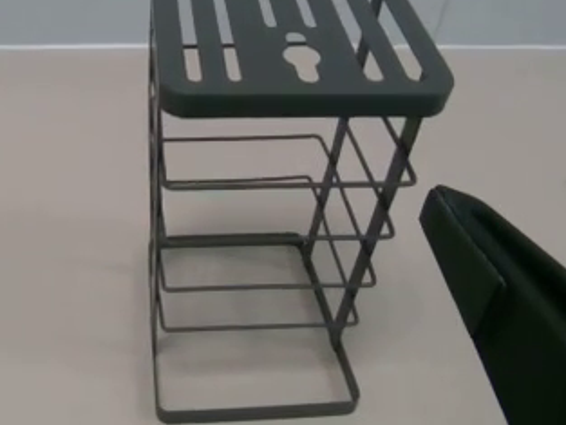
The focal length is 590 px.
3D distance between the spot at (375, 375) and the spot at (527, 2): 59.7 cm
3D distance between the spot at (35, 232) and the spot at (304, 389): 22.5 cm
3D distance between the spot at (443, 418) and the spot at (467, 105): 40.7 cm
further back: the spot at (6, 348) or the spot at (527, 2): the spot at (527, 2)
